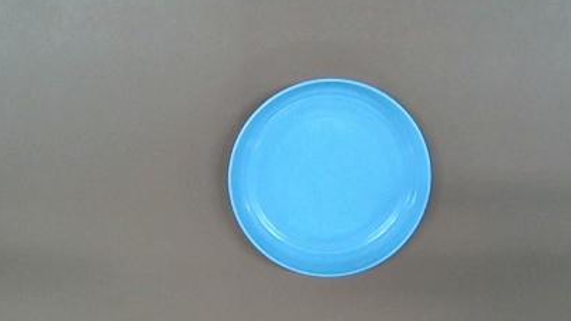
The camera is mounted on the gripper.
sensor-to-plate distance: 54.1 centimetres
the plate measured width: 19.6 centimetres
